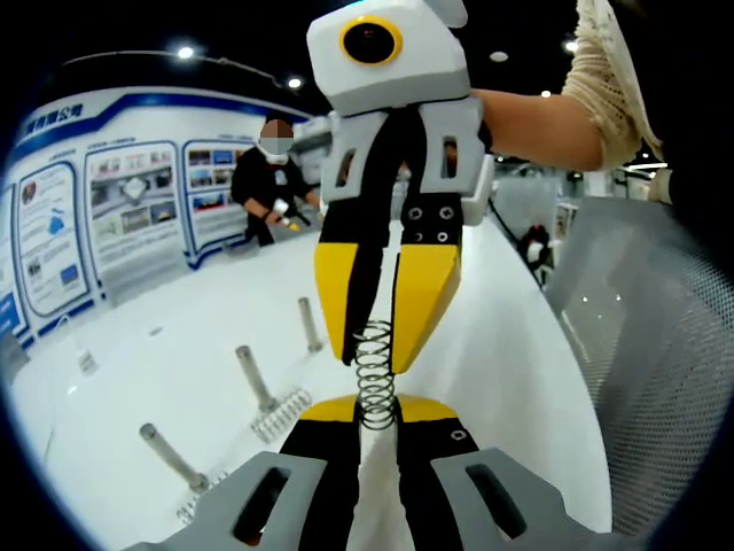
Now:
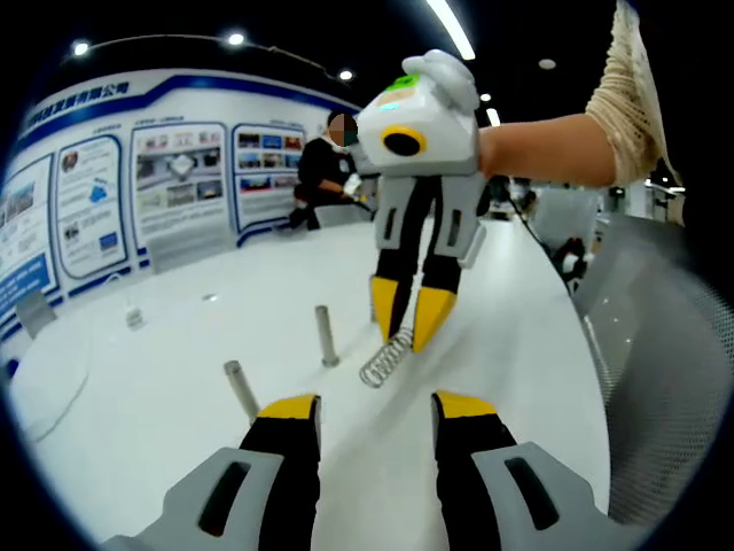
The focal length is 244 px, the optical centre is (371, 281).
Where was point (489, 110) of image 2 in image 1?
hidden
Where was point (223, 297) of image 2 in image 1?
[170, 331]
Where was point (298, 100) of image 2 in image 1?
[247, 112]
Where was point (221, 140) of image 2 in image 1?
[172, 159]
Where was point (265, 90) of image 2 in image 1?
[214, 104]
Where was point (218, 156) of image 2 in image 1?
[170, 176]
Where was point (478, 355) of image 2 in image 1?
[442, 380]
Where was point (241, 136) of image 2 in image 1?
[191, 153]
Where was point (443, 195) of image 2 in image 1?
moved
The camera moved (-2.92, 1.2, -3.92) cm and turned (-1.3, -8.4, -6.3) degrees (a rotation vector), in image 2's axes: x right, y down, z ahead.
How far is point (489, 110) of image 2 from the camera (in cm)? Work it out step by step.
Same point in image 1: hidden, so can't triangulate
Estimated depth ≈ 326.6 cm
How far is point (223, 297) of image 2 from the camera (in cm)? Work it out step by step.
Same point in image 1: (170, 331)
Lens distortion: too large to triangulate
Estimated depth ≈ 39.8 cm
